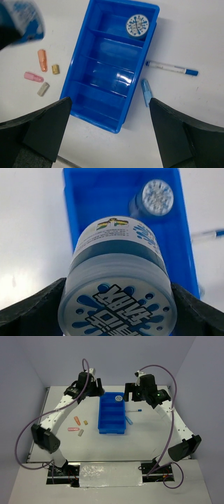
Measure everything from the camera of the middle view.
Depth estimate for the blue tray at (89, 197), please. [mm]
Maybe 426 mm.
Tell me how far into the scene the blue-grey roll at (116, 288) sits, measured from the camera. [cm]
It's about 10 cm away.
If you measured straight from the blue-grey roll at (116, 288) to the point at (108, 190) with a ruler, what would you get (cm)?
Straight line: 36 cm.
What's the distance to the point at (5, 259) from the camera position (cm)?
It's 38 cm away.
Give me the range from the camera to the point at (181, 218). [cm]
The point at (181, 218) sits about 38 cm away.
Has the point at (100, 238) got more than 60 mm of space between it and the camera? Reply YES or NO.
YES
